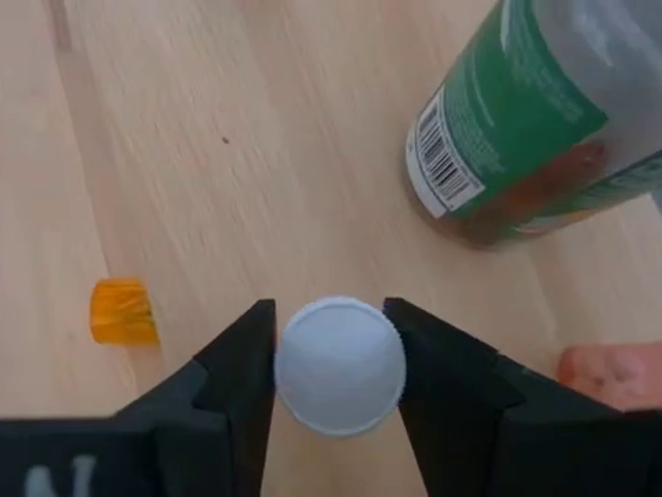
Weighing the point at 17,301 against the point at 633,140 for camera distance, the nearer is the point at 633,140.
In this image, the depth of the point at 440,140 is roughly 138 millimeters.
The point at 436,198 sits 152 millimeters from the camera.
